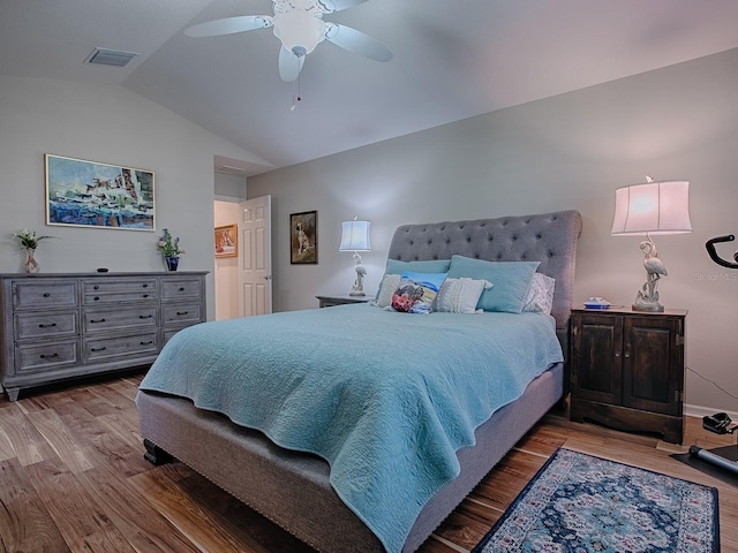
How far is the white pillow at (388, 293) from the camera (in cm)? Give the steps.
Edge pixels: (394, 274), (379, 307)
Physical size ~ 29.4 cm
Size in pixels = sqrt((394 - 379)**2 + (307 - 274)**2) = 36 px
Focal length ~ 400 px
Depth = focal length * physical size / size in pixels = 400 * 29.4 / 36 = 326.7 cm
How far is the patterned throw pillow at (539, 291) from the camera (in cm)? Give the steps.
Edge pixels: (544, 274), (532, 312)
Physical size ~ 29.2 cm
Size in pixels = sqrt((544 - 532)**2 + (312 - 274)**2) = 40 px
Depth = focal length * physical size / size in pixels = 400 * 29.2 / 40 = 292.0 cm
